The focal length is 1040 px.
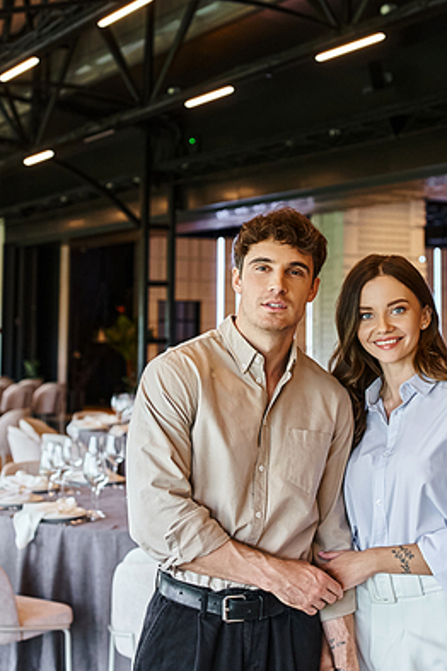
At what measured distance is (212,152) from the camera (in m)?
13.1

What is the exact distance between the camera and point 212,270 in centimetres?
1987

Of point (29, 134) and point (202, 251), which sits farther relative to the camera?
point (202, 251)

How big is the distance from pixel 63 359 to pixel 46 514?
15.8m

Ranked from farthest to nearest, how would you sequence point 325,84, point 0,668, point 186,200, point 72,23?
point 186,200 > point 325,84 > point 72,23 > point 0,668

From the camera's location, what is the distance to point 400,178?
11.0 m

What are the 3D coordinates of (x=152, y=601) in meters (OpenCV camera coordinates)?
(-0.16, 0.59, 2.42)

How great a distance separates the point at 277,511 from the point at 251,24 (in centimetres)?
858

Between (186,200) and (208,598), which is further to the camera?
(186,200)

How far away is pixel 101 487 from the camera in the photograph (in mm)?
5877

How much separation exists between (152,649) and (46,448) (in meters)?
4.11

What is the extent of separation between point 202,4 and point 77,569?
6.45m

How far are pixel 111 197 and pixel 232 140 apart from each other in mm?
2201

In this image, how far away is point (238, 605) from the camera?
2.28 meters

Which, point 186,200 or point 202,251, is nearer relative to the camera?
point 186,200

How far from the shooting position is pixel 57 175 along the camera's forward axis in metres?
18.2

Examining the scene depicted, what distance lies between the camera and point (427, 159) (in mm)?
10639

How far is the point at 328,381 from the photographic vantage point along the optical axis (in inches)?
98.4

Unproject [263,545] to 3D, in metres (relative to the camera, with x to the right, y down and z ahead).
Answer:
(0.09, 0.45, 2.33)

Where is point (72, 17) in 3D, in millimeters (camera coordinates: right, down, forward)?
(-1226, -2561, 8239)

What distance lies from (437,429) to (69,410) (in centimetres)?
1959

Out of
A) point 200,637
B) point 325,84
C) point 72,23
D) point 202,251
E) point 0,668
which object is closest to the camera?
point 200,637

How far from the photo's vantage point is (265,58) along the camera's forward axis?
9.03m
